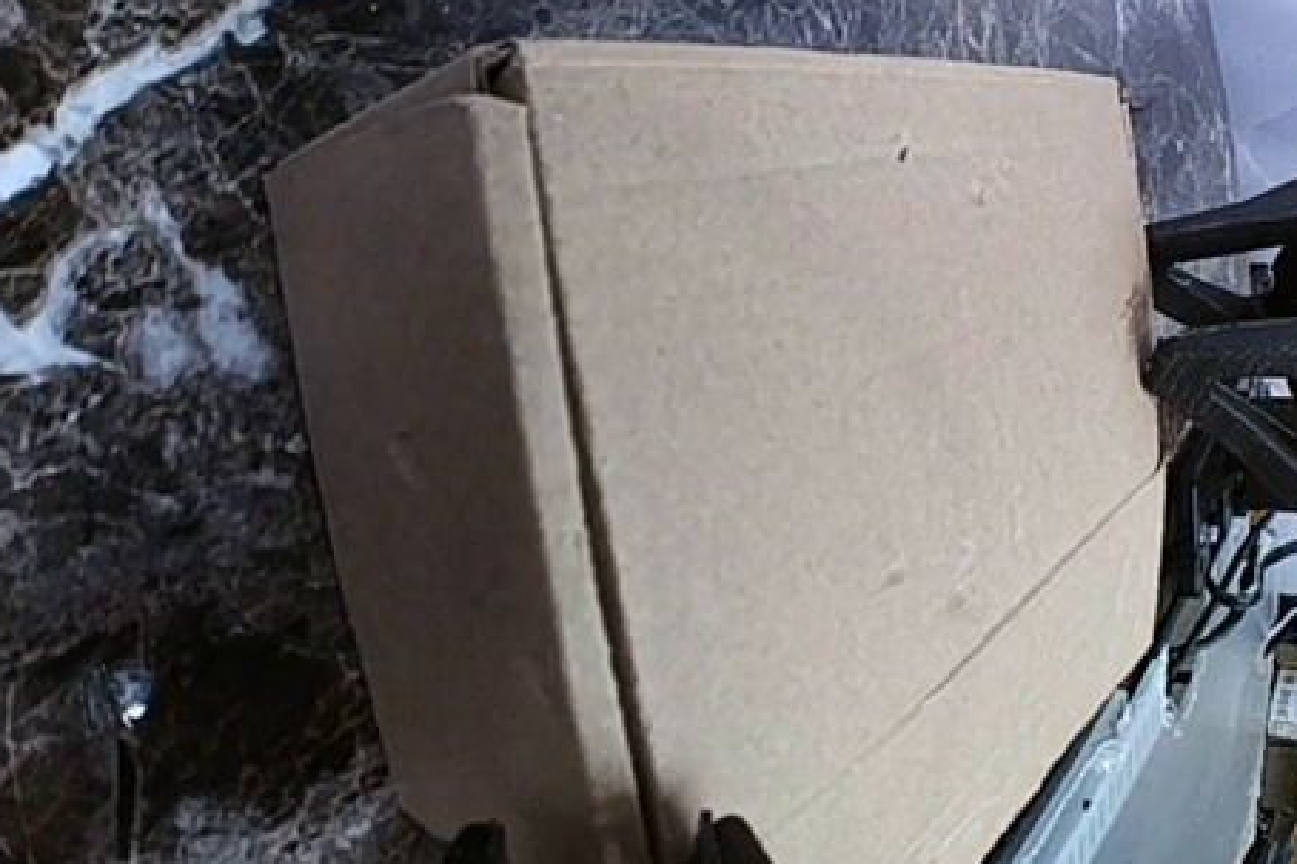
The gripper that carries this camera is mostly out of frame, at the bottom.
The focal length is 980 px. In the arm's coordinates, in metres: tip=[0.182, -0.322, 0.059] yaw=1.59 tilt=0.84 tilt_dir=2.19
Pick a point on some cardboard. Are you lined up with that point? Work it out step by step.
Cardboard: at (731, 412)
Going straight down, the gripper lands at: (606, 861)
Error right in the picture ≈ 0.017 m
Error up in the picture ≈ 0.047 m
Picture right, in the arm's axes = (cos(yaw), sin(yaw)) = (cos(1.59), sin(1.59)) = (-0.019, 1.000)
Picture up, in the arm's axes = (-sin(yaw), cos(yaw)) = (-1.000, -0.019)
Move = error right * picture right + error up * picture up = 0.017 * (-0.019, 1.000) + 0.047 * (-1.000, -0.019) = (-0.047, 0.016) m
New position = tip + move = (0.182, -0.322) + (-0.047, 0.016) = (0.135, -0.306) m
Distance to move = sqrt((-0.047)^2 + 0.016^2) = 0.050 m
Lined up (within 0.02 m)? 0.050 >= 0.02, so no
